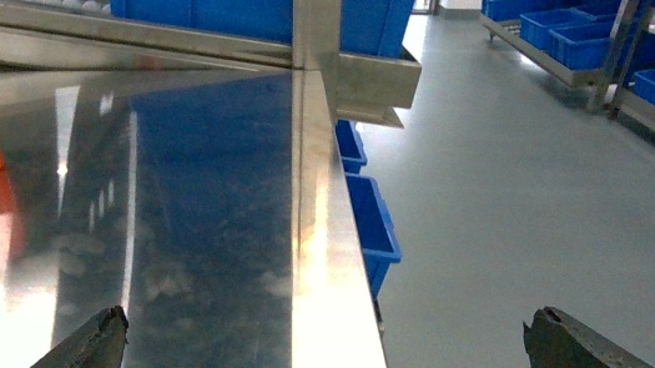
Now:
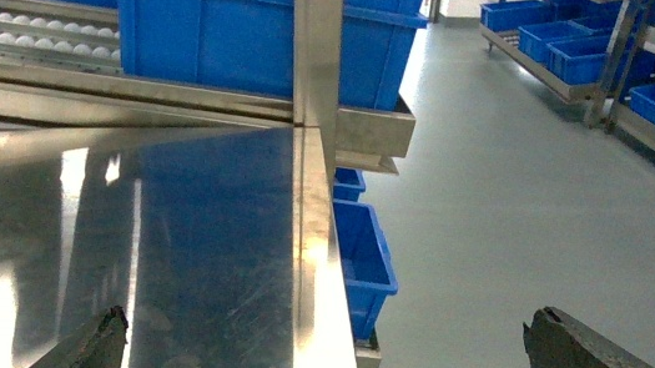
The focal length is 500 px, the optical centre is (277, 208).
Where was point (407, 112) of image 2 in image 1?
[412, 61]
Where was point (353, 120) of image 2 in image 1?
[356, 67]
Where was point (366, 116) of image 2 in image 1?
[369, 63]
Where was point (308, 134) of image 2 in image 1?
[308, 76]
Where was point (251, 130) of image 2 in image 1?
[248, 74]
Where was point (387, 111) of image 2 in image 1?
[391, 58]
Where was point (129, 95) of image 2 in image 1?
[118, 38]
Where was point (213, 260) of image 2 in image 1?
[205, 178]
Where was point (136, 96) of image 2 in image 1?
[126, 40]
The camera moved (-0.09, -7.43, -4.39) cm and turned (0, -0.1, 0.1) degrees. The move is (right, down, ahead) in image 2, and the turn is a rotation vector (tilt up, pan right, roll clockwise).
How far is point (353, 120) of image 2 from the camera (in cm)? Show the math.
Match in image 1: (356, 67)
Lens distortion: small
With the camera's turn undone = (356, 67) rotated by (0, 0.1, -0.1) degrees = (357, 67)
Shift in y = 67 - 120 = -53 px
Pixels from centre = 67 - 208 = -141 px
Depth = (focal length * move down - pixels from centre * move ahead) / shift = (500 * (-7.43) - (-141) * (-4.39)) / (-53) = (-3715 - 618.99) / (-53) = -4333.99 / (-53) = 81.8 cm
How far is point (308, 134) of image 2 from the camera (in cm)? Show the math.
Match in image 1: (308, 76)
Lens distortion: small
With the camera's turn undone = (308, 76) rotated by (0, 0.1, -0.1) degrees = (309, 76)
Shift in y = 76 - 134 = -58 px
Pixels from centre = 76 - 208 = -132 px
Depth = (focal length * move down - pixels from centre * move ahead) / shift = (500 * (-7.43) - (-132) * (-4.39)) / (-58) = (-3715 - 579.48) / (-58) = -4294.48 / (-58) = 74.0 cm
